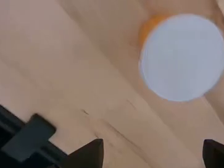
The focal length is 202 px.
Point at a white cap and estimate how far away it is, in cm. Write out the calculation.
Pixel: (182, 57)
Opposite edges: (182, 14), (184, 101)
Span in pixels = √((184 - 182)² + (101 - 14)²) = 87 px
Physical span ≈ 4.6 cm
Depth = focal length × physical span / span in pixels = 202 × 4.6 / 87 = 10.7 cm
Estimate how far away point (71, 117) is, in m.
0.192
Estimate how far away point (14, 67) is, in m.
0.166
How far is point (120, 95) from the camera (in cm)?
18.3
